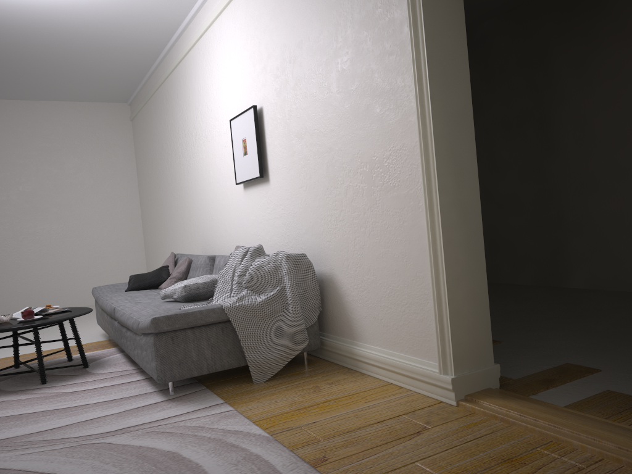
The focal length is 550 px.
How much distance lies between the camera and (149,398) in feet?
10.5

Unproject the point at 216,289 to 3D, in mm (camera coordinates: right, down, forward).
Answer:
(-844, 362, 3797)

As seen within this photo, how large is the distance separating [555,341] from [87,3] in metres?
5.02

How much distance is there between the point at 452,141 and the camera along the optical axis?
267cm

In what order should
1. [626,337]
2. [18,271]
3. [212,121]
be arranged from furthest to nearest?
[18,271] > [212,121] > [626,337]

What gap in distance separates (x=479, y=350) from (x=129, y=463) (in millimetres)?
1686

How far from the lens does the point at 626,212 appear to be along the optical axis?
210 inches

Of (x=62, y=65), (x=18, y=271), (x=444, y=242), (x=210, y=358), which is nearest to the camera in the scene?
(x=444, y=242)

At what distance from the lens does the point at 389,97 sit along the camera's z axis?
289 centimetres

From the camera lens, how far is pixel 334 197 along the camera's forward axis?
349cm

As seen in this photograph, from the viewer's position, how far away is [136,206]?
29.6 feet

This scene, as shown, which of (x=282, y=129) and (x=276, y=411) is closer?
(x=276, y=411)

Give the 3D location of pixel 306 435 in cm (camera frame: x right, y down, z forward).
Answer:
(-14, 88, 244)

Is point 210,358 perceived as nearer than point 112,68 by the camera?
Yes

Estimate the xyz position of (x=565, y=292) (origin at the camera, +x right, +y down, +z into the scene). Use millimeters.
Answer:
(2375, 571, 5715)

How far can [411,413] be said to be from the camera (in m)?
2.59

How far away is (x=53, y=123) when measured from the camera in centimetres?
844

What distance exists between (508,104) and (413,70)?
13.8ft

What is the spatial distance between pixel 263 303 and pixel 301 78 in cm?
155

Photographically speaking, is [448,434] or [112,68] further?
[112,68]

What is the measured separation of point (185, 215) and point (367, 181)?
404 centimetres

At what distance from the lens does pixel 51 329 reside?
21.2ft

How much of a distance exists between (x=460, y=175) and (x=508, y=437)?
1.21 m
